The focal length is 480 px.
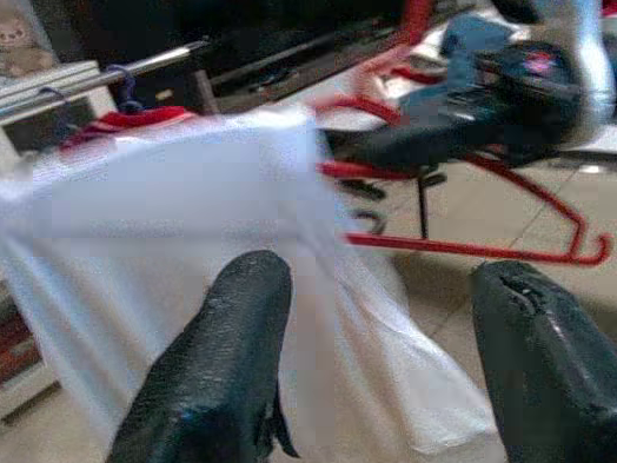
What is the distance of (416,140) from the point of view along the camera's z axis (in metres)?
0.230

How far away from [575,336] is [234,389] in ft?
0.156

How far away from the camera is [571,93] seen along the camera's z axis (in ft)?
0.729

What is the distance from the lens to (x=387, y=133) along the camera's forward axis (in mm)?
240

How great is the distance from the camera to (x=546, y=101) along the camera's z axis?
224 mm

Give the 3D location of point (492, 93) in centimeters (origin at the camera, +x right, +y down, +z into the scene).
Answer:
(9.4, -7.0, 23.8)

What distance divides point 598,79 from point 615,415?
218mm

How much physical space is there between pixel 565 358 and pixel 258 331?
0.043m

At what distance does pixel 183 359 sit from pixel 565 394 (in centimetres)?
5.1

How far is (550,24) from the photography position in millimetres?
230

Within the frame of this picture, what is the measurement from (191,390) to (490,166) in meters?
0.232

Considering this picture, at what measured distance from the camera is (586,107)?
0.732 ft

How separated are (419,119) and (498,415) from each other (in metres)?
0.177

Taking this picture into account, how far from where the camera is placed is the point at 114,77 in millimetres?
831

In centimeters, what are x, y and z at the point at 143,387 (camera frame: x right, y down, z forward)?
(-2.2, 2.1, 6.5)

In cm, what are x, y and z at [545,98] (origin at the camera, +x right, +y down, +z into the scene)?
(11.4, -6.4, 22.3)

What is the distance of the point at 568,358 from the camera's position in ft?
0.203

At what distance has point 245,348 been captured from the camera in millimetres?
67
